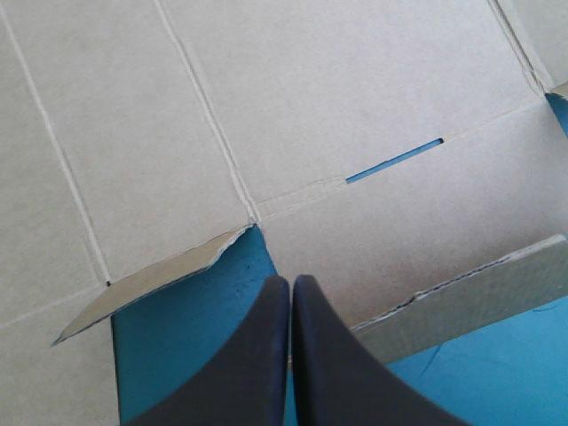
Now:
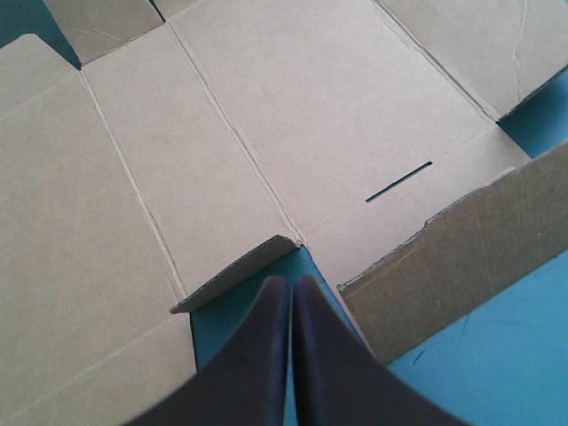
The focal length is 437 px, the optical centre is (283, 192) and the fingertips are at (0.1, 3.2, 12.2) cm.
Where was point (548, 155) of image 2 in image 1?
out of view
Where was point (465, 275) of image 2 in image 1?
[450, 325]
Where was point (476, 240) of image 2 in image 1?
[477, 301]
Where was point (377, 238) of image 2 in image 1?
[351, 232]
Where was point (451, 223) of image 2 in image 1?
[449, 295]
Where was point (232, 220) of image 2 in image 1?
[169, 177]
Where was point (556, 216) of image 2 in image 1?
out of view
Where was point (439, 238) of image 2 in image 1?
[429, 308]
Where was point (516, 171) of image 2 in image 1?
[562, 243]
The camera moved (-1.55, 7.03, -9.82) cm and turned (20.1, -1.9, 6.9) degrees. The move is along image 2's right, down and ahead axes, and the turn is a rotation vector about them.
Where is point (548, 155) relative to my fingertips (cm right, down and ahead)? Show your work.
Match in image 1: out of view, so can't triangulate
Depth by eye ≈ 24.6 cm
Right of the camera ≈ 14.7 cm
Down from the camera ≈ -2.0 cm
From the fingertips = (right, down, depth) - fingertips = (14.7, -2.0, 24.6) - (0.1, 3.2, 12.2) = (14.6, -5.2, 12.4) cm
Is that point where the fingertips would close? no
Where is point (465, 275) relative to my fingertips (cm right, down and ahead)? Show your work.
Match in image 1: (450, 325)
Lens distortion: small
With the camera's turn undone = (450, 325) rotated by (-20.1, 1.9, -6.9) degrees = (529, 496)
Disparity in y = 496 - 275 = 221 px
Pixels from centre = 496 - 192 = 304 px
Depth = (focal length · move down - pixels from centre · move ahead) / disparity = (437 · 7.03 - 304 · (-9.82)) / 221 = (3072.11 - (-2985.28)) / 221 = 6057.39 / 221 = 27.4 cm
Right of the camera = (x - centre x) · depth / focal length = (465 - 283) · 27.4 / 437 = 11.4 cm
Down from the camera = (y - centre y) · depth / focal length = (275 - 192) · 27.4 / 437 = 5.2 cm
From the fingertips = (right, down, depth) - fingertips = (11.4, 5.2, 27.4) - (0.1, 3.2, 12.2) = (11.3, 2.0, 15.2) cm
Is that point where the fingertips would close? no
